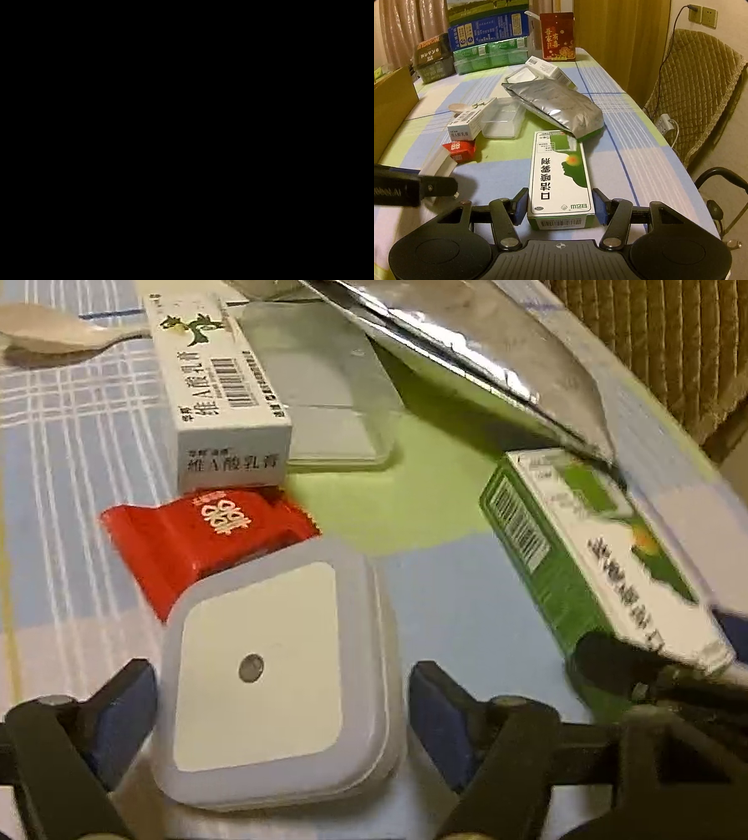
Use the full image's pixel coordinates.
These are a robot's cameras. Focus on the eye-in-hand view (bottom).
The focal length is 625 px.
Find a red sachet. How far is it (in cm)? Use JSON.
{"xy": [215, 534], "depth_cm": 19.6}
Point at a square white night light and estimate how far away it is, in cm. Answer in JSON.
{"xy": [274, 684], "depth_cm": 13.5}
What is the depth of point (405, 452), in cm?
27.4
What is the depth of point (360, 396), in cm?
29.2
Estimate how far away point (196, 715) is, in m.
0.14
